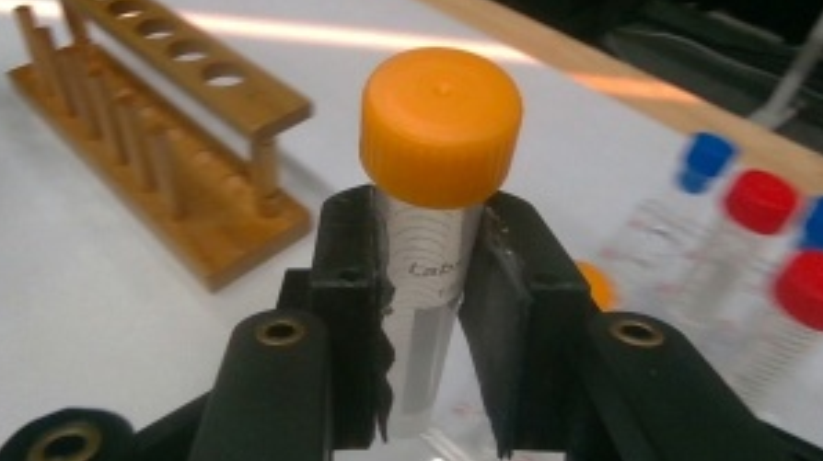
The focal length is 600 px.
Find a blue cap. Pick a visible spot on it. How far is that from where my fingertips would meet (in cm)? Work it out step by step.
Where the fingertips would meet: at (411, 241), depth ≈ 11.2 cm
Blue cap: at (708, 158), depth ≈ 21.6 cm
Ahead = object depth − fingertip depth = 21.6 − 11.2 = 10.4 cm
Right of the fingertips ≈ 11.6 cm
Down from the fingertips ≈ -2.4 cm
Distance = √(ahead² + right² + down²) = √(10.4² + 11.6² + (-2.4)²) = 15.8 cm
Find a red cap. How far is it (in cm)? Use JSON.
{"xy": [821, 288], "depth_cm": 15.5}
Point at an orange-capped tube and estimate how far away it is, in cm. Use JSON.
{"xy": [443, 103], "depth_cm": 6.6}
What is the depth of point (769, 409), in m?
0.271
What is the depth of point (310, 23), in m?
0.513
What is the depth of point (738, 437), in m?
0.055
